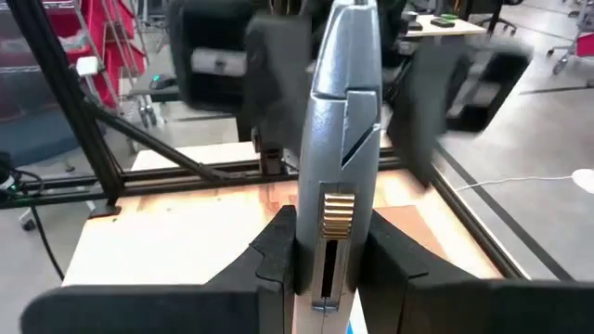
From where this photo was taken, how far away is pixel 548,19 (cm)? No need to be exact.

415

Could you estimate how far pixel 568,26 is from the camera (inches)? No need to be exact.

155

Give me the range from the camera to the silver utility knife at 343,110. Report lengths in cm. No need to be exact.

7

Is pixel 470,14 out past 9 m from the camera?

no

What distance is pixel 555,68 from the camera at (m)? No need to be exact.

3.62

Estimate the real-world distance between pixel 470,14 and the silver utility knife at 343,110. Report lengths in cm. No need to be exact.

477

